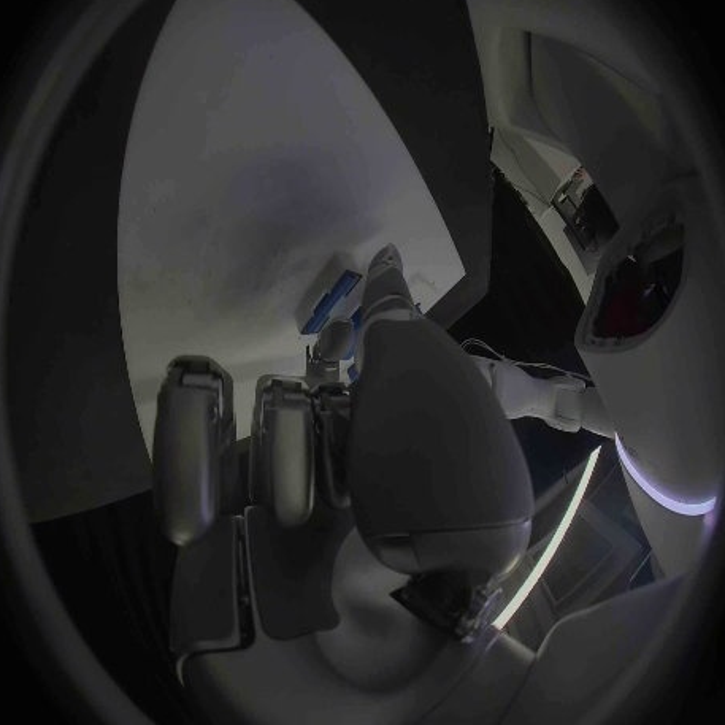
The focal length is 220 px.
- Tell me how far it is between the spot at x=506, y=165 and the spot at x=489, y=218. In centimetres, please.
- approx 141.1 cm
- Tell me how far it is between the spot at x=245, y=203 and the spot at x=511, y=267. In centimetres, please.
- approx 146.4 cm
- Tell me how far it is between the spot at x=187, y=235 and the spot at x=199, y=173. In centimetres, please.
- approx 2.3 cm
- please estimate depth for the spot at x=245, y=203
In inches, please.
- 2.8 in, roughly.
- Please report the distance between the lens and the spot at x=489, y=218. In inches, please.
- It's about 8.6 in away.
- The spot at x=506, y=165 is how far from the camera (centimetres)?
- The camera is 98.5 cm from the spot at x=506, y=165.
